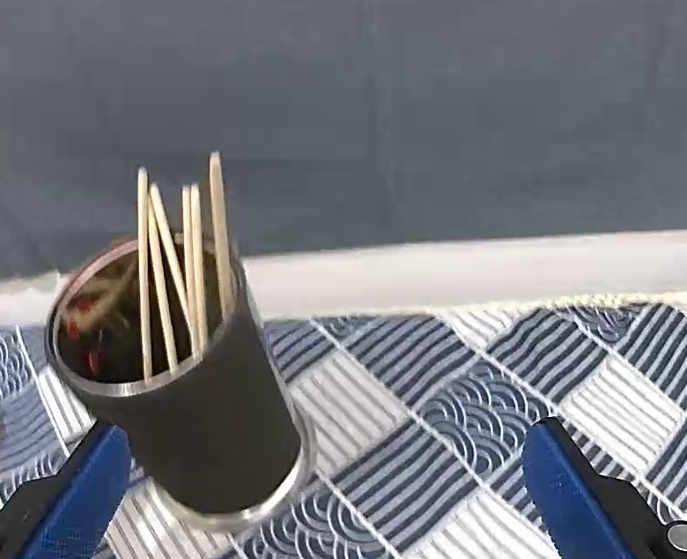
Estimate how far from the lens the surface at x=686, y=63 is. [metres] Around 0.314 metres.
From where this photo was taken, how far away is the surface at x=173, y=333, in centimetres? Around 28.7 centimetres.
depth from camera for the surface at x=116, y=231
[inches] Around 18.1 inches.
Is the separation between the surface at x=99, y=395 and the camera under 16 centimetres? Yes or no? No.
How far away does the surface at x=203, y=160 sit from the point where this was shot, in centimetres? Around 40.2 centimetres.
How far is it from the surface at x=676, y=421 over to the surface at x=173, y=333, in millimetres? Around 343 millimetres.
